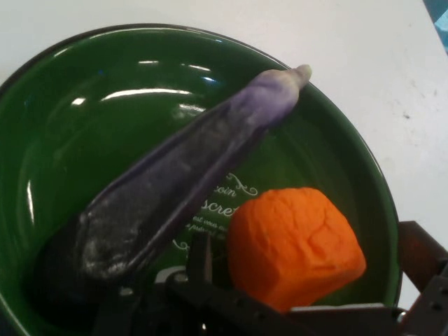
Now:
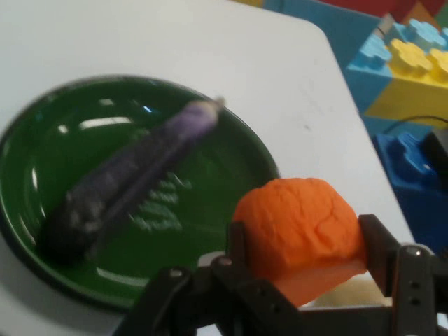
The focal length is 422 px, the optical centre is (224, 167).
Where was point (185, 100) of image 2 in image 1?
[256, 67]
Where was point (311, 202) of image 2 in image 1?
moved
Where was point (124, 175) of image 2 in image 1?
[169, 180]
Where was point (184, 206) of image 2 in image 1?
hidden
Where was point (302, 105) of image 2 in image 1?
[398, 83]
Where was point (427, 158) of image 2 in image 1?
out of view
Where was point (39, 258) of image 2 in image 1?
[28, 323]
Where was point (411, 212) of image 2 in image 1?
out of view
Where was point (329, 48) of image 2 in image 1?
[424, 11]
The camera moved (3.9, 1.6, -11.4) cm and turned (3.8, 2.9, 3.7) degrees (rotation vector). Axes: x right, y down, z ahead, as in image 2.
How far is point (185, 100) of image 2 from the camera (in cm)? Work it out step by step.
Match in image 1: (256, 67)
Lens distortion: small
With the camera's turn undone = (256, 67) rotated by (-3.8, -2.9, -3.7) degrees = (229, 95)
Parallax in x = 229 - 185 = 44 px
Pixels from centre = 229 - 224 = 5 px
Depth = (focal length * move right - pixels from centre * move ahead) / parallax = (422 * 3.9 - 5 * (-11.4)) / 44 = (1645.8 - (-57)) / 44 = 1702.8 / 44 = 38.7 cm
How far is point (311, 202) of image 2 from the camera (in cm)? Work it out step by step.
Match in image 1: it moved, so can't triangulate
Depth ~ 17.5 cm
